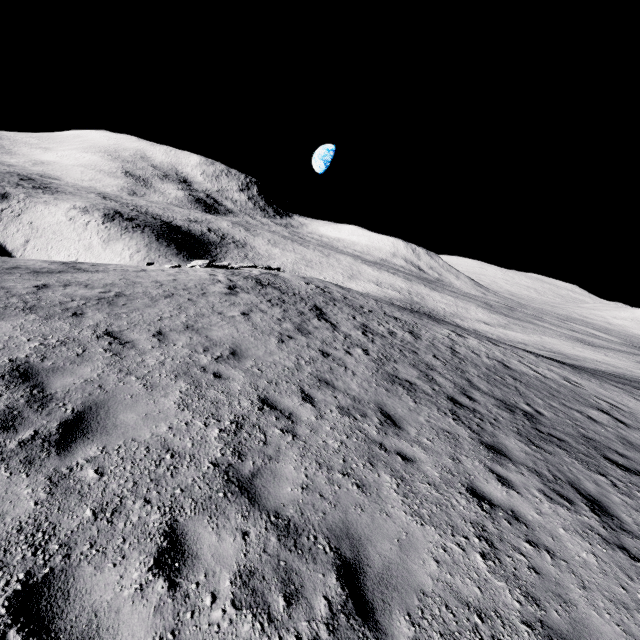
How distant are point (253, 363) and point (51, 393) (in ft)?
13.0

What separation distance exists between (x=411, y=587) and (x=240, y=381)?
4.67 meters

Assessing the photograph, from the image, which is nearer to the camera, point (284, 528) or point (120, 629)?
point (120, 629)

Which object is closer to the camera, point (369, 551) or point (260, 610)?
point (260, 610)

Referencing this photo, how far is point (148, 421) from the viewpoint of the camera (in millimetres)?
4957

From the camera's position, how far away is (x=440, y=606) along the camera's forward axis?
3459mm

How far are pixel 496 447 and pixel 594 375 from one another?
805 inches

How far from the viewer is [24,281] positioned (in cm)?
910

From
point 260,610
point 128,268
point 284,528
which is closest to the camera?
point 260,610

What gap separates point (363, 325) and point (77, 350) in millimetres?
11673

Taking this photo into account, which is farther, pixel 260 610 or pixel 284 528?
pixel 284 528

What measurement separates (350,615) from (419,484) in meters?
2.58

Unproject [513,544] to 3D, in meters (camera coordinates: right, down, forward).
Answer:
(2.79, 3.24, 4.62)

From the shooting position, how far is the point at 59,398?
4.90 metres

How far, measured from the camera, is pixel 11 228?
6425 centimetres

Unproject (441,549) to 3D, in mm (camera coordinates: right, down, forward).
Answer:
(1588, 3000, 4184)

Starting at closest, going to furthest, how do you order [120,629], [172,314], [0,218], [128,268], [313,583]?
[120,629]
[313,583]
[172,314]
[128,268]
[0,218]

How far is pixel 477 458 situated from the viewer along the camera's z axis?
6.64 metres

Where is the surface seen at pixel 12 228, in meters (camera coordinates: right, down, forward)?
(-61.80, -18.39, 64.31)

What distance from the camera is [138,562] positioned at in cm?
306

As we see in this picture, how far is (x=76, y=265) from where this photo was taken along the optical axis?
42.4ft

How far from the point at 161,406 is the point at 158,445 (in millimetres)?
987

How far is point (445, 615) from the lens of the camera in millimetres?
3383
